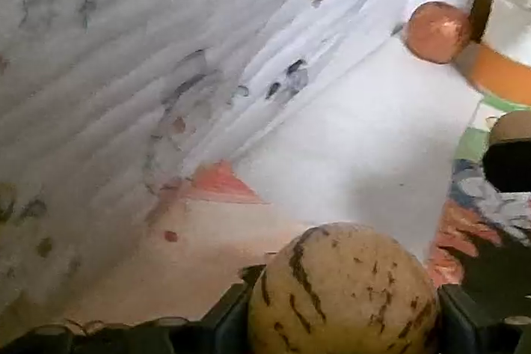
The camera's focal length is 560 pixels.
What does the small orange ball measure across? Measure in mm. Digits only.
61

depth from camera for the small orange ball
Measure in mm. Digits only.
522

